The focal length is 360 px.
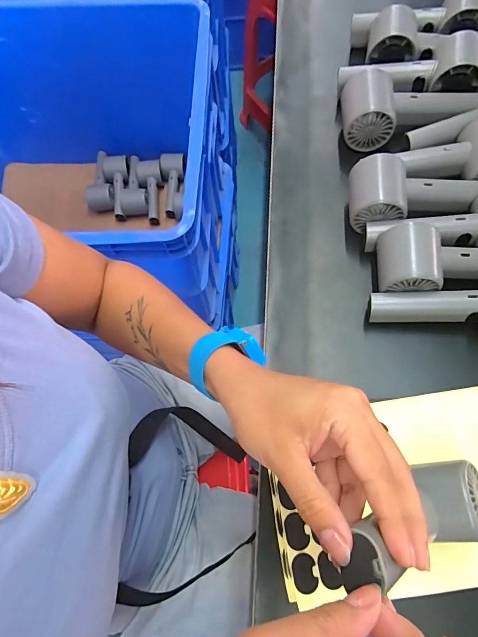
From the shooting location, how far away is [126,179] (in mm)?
942

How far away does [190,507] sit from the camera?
1.448 feet

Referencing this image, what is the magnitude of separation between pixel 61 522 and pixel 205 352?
0.422 ft

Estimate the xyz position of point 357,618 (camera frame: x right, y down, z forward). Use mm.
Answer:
(50, 126, 135)

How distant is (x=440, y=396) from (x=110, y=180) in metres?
0.88

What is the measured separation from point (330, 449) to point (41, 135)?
40.96 inches

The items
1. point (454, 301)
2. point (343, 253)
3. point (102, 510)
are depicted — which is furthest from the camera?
point (343, 253)

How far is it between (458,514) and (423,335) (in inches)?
6.68

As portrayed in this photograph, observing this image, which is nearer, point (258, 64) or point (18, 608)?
point (18, 608)

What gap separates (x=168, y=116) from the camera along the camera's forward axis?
0.88 meters

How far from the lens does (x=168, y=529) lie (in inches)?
15.91

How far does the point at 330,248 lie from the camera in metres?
0.40

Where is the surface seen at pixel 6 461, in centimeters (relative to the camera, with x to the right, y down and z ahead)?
(-12.0, 7.6, 18.7)

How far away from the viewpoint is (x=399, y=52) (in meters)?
0.46

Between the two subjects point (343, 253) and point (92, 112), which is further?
point (92, 112)

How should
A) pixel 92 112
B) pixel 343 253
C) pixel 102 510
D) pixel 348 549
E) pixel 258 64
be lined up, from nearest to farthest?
pixel 348 549 < pixel 102 510 < pixel 343 253 < pixel 92 112 < pixel 258 64

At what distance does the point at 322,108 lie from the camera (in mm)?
486

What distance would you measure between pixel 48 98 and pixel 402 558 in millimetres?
1052

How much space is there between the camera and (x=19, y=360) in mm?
202

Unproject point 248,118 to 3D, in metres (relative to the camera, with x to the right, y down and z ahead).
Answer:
(0.044, -0.744, 1.502)

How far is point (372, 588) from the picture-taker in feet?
0.48

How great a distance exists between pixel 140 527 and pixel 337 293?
316mm

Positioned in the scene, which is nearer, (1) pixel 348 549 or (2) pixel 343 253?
(1) pixel 348 549
